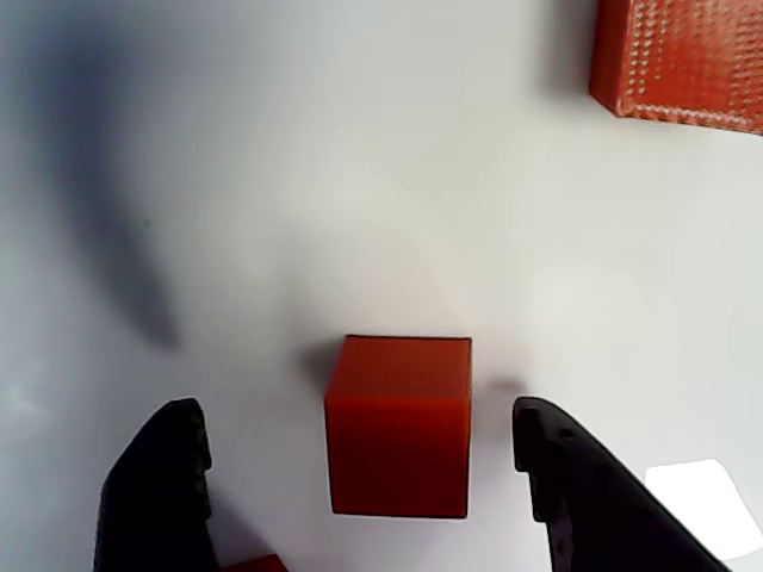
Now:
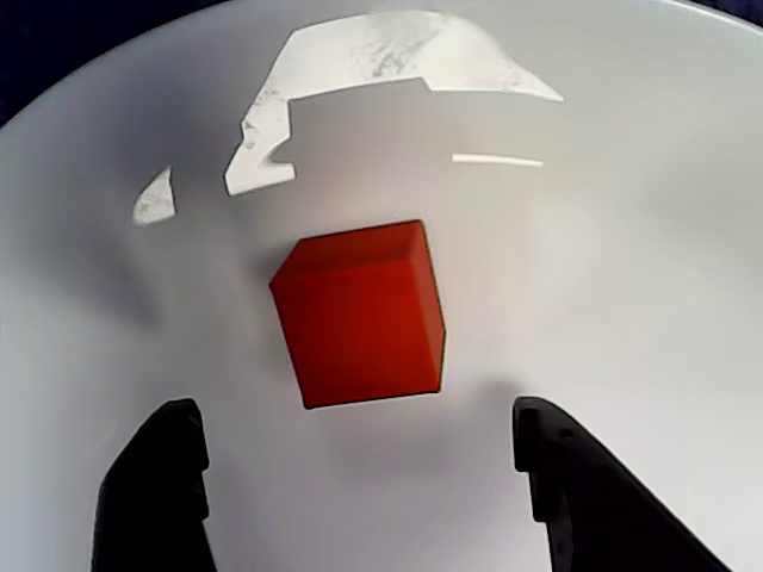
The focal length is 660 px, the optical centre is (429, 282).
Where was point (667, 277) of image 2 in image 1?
out of view
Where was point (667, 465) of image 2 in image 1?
out of view
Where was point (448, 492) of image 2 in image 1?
[669, 307]
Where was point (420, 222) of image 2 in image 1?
moved
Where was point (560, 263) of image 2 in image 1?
out of view
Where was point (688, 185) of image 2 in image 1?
out of view
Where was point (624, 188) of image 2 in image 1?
out of view
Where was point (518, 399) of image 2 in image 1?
on the gripper
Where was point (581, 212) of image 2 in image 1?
out of view
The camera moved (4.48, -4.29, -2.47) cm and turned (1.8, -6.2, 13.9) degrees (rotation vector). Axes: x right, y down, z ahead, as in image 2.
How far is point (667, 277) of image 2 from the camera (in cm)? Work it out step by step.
Same point in image 1: out of view, so can't triangulate
Estimated depth ≈ 10.1 cm
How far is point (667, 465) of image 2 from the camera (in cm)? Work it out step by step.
Same point in image 1: out of view, so can't triangulate
Estimated depth ≈ 11.3 cm
